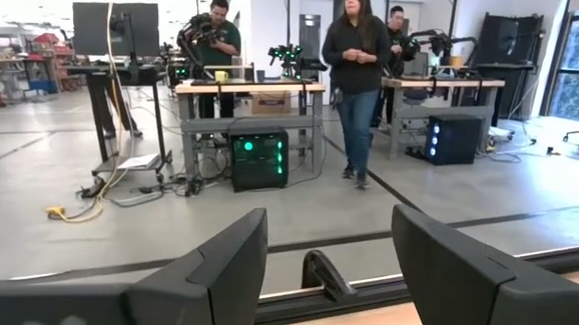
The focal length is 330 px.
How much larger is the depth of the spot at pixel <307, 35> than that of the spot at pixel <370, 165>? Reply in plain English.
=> Measured from the camera, the spot at pixel <307, 35> sits behind the spot at pixel <370, 165> by 2.09 meters.
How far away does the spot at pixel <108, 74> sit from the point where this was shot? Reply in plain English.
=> The distance from the camera to the spot at pixel <108, 74> is 2.50 meters.
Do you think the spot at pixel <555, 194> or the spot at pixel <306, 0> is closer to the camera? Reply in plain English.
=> For the spot at pixel <555, 194> versus the spot at pixel <306, 0>, closer to the camera is the spot at pixel <555, 194>.
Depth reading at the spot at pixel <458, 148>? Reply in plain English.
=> In this image, the depth of the spot at pixel <458, 148> is roughly 3.42 meters.
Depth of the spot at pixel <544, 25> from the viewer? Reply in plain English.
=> As far as I can tell, the spot at pixel <544, 25> is 4.72 meters from the camera.
